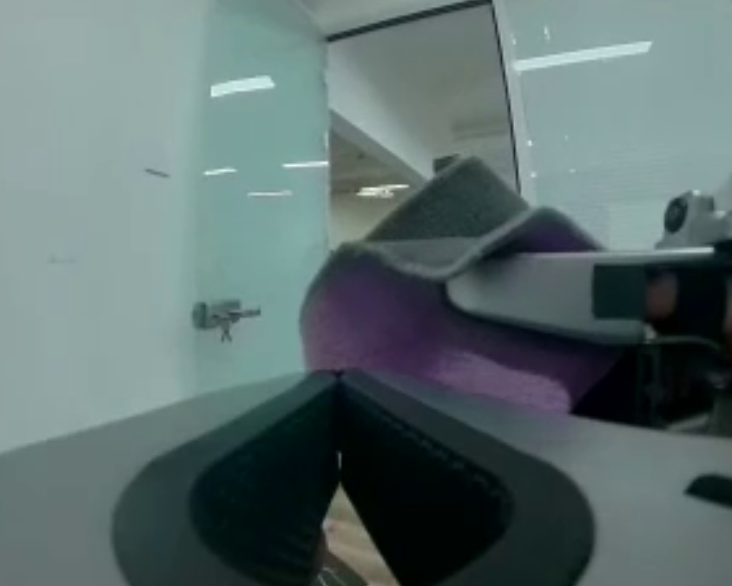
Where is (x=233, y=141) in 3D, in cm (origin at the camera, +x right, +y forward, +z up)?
(-46.2, 123.5, 50.9)

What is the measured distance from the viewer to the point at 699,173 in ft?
4.055

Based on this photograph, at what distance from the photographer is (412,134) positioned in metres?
2.613

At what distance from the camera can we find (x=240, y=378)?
138.6cm

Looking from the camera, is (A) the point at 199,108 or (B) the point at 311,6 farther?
(B) the point at 311,6

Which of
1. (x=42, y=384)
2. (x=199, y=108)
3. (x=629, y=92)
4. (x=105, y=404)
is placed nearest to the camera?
(x=42, y=384)

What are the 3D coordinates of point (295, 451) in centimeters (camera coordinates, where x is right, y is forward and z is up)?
(-1.6, 9.4, -3.8)

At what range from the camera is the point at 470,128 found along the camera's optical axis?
2.506m

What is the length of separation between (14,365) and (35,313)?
0.423 feet

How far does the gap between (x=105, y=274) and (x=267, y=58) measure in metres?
1.024

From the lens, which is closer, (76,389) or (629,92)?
(76,389)

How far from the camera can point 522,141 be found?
1453mm

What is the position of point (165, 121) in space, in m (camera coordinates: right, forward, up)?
(-0.592, 0.983, 0.482)

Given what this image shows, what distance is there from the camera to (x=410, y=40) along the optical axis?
176.2cm

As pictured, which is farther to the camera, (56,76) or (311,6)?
(311,6)

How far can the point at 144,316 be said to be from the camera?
102.2 centimetres

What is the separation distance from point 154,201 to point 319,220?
2.732 feet

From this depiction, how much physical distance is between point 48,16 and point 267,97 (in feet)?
2.803

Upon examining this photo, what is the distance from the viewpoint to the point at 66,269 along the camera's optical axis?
31.85 inches

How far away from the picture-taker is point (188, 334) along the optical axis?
3.821ft

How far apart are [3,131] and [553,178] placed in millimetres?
1756

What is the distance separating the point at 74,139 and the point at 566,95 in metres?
1.709

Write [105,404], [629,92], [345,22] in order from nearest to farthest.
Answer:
[105,404], [629,92], [345,22]
